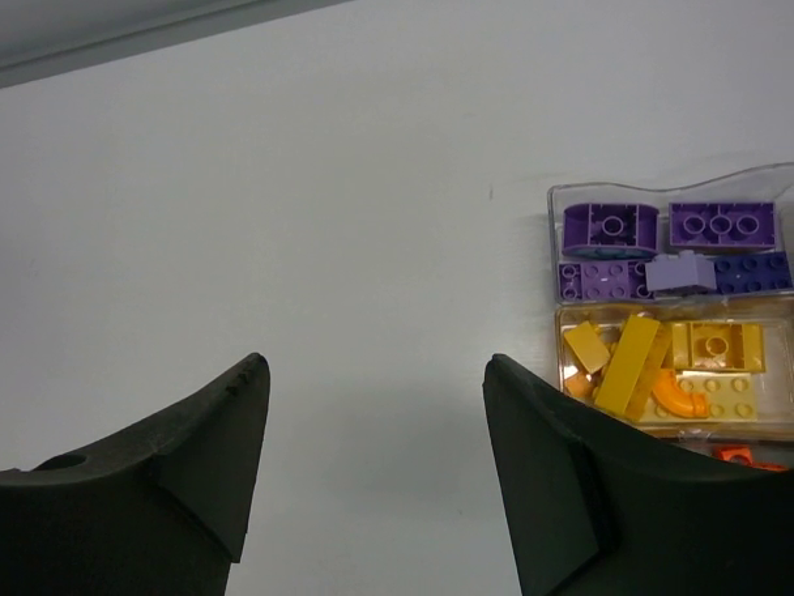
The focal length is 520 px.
1. If the gripper's shell got scuffed by the purple brick at <687, 272>, which side, left or right in the camera's view, would the scuff least likely be on?
left
2. If the centre marker had to be moved to sit on the purple brick at <687, 272>, should the marker go left or right?
right
3. Sorting the yellow lego at <592, 354> and the purple lego at <711, 226> by pixel row counted from the top, smallest first, which ends up first in the list: the purple lego at <711, 226> or the yellow lego at <592, 354>?
the purple lego
4. Suppose the arm on whichever side of the frame is closer handles the purple lego at <711, 226>. Is that the right-side arm?
yes
5. If the camera were rotated 180 degrees about its viewing axis, would the yellow lego at <592, 354> appear to the right of the gripper?
no
